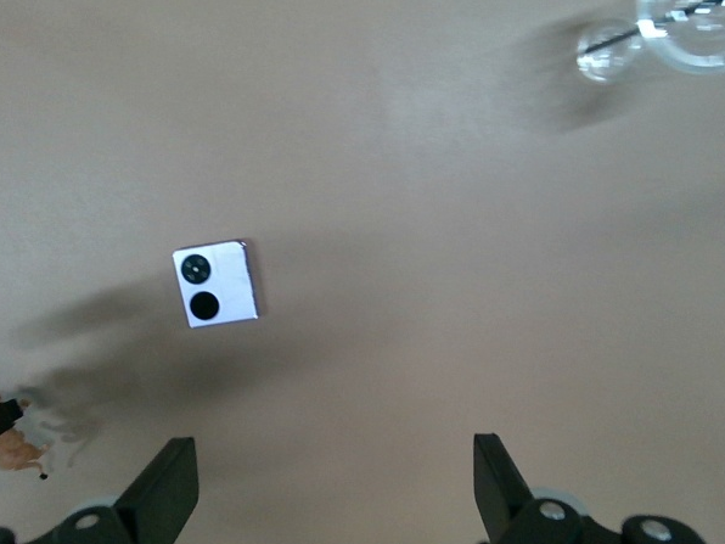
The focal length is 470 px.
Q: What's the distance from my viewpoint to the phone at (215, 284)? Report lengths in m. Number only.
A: 0.485
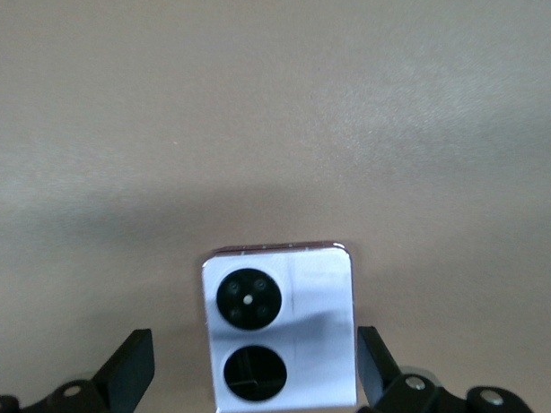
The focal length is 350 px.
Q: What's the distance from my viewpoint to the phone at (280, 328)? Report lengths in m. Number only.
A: 0.165
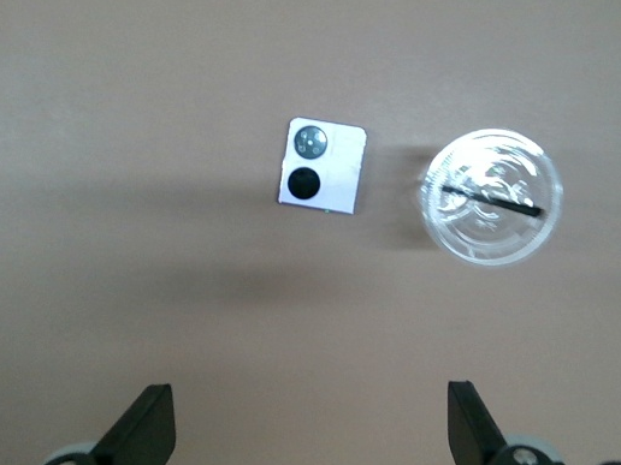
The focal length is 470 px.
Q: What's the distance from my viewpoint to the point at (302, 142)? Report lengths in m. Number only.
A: 0.452
